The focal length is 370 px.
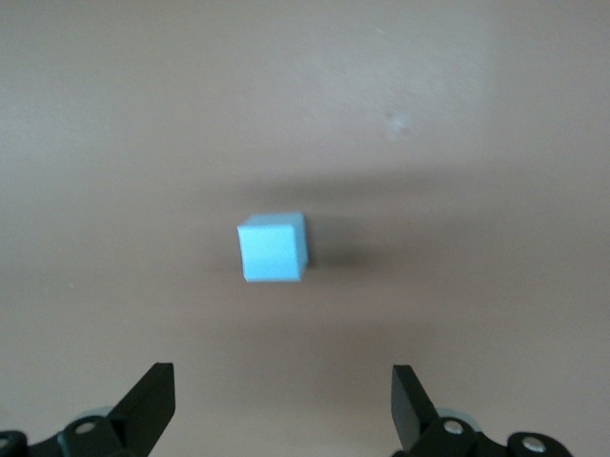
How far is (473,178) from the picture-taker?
398 millimetres

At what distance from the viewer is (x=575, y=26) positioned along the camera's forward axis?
1.141ft

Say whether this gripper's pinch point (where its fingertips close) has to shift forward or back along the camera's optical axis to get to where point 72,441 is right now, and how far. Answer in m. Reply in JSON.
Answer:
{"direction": "back", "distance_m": 0.067}

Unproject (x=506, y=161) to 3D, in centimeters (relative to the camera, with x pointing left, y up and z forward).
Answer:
(-21.1, 7.6, 38.9)

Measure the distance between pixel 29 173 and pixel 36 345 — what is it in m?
0.261

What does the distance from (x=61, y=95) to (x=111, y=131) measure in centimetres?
7.1

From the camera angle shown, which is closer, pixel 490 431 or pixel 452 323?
pixel 452 323

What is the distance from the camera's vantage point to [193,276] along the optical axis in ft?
1.572

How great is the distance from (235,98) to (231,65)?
0.035 m

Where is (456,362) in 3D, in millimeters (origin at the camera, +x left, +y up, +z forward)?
(-186, -163, 462)

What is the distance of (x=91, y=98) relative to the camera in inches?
16.94

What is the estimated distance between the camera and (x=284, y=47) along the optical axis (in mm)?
387

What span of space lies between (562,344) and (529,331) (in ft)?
0.137

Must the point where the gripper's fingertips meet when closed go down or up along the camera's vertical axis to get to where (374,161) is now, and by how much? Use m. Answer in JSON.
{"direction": "up", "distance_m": 0.141}

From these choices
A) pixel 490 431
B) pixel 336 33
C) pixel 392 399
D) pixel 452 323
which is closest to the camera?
pixel 392 399

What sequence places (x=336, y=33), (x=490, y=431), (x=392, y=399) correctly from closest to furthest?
(x=392, y=399), (x=336, y=33), (x=490, y=431)

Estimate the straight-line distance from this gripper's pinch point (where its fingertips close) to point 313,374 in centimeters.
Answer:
35.7

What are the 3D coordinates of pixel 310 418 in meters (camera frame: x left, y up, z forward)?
(-0.003, -0.262, 0.517)

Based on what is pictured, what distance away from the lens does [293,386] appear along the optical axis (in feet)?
1.661

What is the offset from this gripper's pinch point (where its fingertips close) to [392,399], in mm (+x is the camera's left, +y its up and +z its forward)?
(-46, -8, -10)

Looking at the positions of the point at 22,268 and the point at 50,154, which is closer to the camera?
the point at 50,154

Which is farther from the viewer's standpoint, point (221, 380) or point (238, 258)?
point (221, 380)

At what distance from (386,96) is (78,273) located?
1.505 feet

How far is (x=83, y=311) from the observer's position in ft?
1.704

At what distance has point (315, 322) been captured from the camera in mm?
474

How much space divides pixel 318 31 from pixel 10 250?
0.499m

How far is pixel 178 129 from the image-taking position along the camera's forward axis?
0.427 metres
